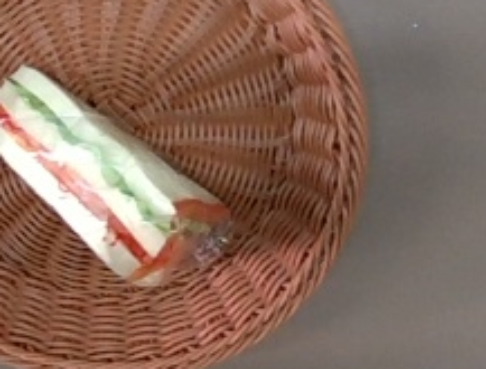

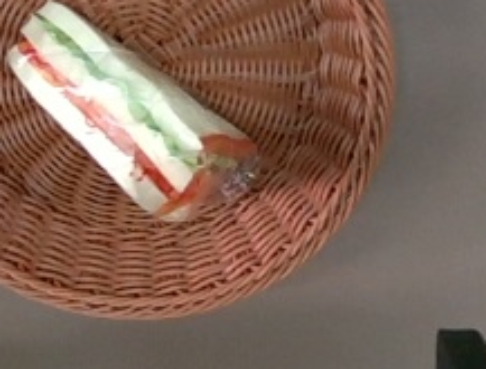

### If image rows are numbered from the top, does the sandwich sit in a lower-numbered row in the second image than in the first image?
Yes.

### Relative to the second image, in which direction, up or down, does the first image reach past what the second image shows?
Up.

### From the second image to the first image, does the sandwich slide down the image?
Yes.

